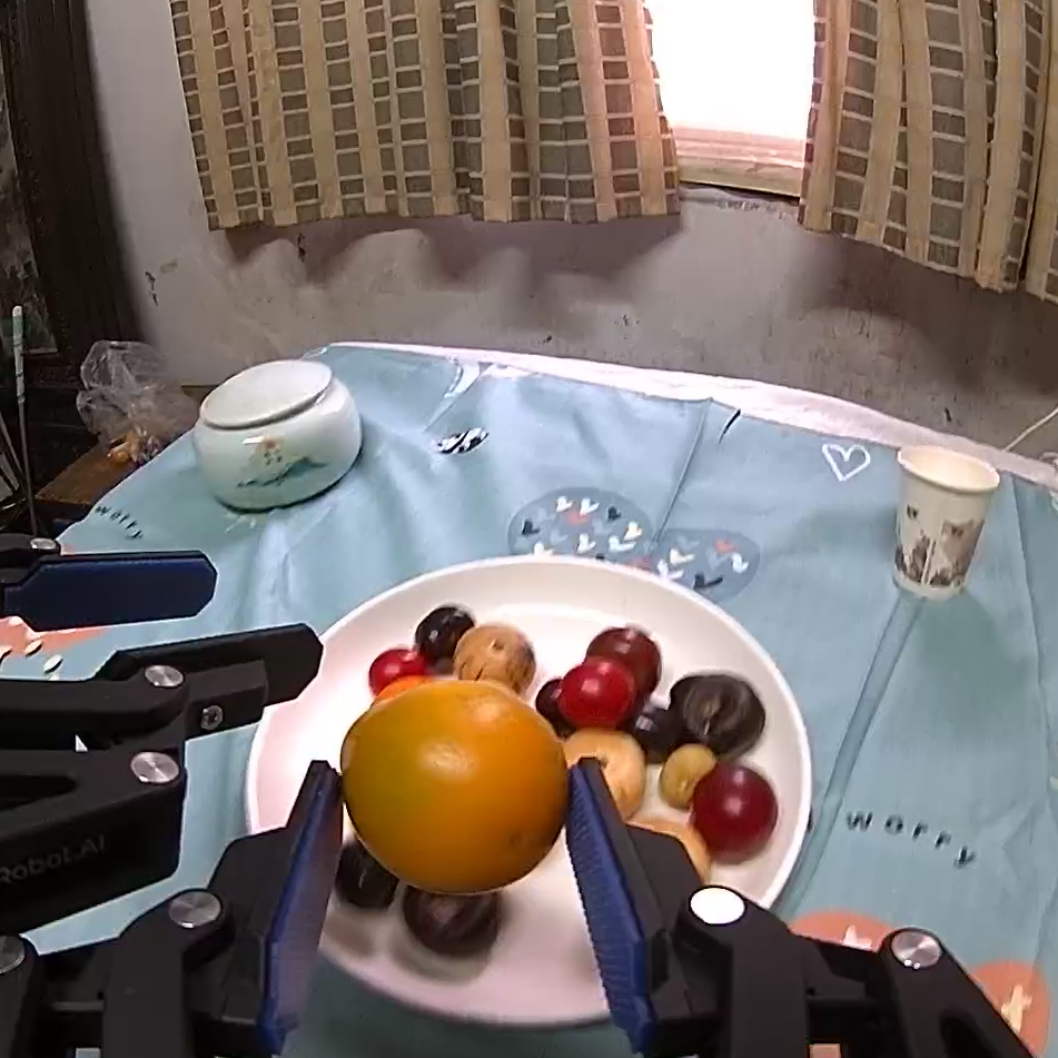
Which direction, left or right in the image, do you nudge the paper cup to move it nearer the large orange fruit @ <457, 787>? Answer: left
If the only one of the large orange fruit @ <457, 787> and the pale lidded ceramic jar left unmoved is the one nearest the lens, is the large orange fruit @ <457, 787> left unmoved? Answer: yes
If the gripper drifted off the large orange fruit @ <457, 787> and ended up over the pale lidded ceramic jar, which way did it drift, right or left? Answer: left
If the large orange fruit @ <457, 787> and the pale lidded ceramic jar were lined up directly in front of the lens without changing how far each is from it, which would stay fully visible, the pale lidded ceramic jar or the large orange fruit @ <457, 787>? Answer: the large orange fruit
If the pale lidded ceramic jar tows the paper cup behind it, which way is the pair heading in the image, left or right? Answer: left
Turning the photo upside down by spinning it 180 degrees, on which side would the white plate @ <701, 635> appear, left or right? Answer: left
